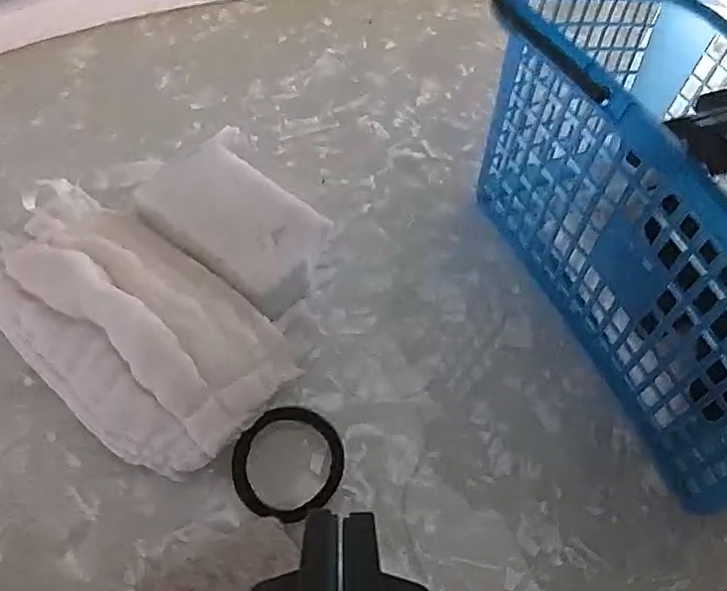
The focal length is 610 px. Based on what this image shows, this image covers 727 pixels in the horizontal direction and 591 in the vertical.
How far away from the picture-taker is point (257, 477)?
23.8 centimetres

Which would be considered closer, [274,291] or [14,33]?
[274,291]

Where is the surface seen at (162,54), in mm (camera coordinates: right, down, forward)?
(-143, -179, 402)

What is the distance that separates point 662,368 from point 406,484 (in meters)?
0.124

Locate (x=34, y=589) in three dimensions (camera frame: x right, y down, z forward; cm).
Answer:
(-13.1, 11.4, 19.5)

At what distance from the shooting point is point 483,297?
31.1 centimetres

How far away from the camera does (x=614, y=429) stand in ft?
0.909

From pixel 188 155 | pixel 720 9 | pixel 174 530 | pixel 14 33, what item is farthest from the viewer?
pixel 720 9

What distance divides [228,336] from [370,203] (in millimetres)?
125

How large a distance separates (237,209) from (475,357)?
13.7 cm

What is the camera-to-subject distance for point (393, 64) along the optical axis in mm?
426

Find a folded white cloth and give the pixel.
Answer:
[120,338]

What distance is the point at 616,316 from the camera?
266mm

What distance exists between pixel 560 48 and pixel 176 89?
0.848 ft

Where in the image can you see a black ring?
(289, 462)

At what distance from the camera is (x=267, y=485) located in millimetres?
236

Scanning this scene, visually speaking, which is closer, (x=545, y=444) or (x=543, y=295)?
(x=545, y=444)

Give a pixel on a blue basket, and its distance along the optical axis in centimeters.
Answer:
[576, 179], 25.6 centimeters

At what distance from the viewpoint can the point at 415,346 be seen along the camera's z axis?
0.287 metres

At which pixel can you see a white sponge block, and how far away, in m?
[229, 224], 0.291 m

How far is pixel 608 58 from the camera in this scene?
1.027 feet
